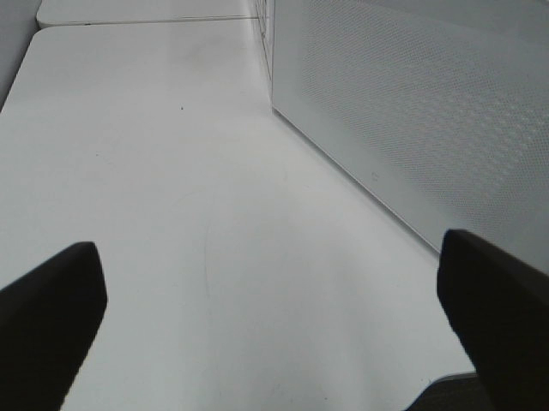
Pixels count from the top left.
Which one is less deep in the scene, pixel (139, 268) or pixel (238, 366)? Pixel (238, 366), I think.
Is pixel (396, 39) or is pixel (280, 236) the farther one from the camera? That would be pixel (280, 236).
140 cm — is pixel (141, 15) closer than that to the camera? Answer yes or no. yes
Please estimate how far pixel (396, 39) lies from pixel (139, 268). Looks like 29.7 cm.
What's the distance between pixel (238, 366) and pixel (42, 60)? About 52.3 cm, straight-line.
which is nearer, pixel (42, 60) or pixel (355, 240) Pixel (355, 240) sits closer.
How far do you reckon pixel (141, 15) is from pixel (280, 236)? Somewhere around 48.8 cm.
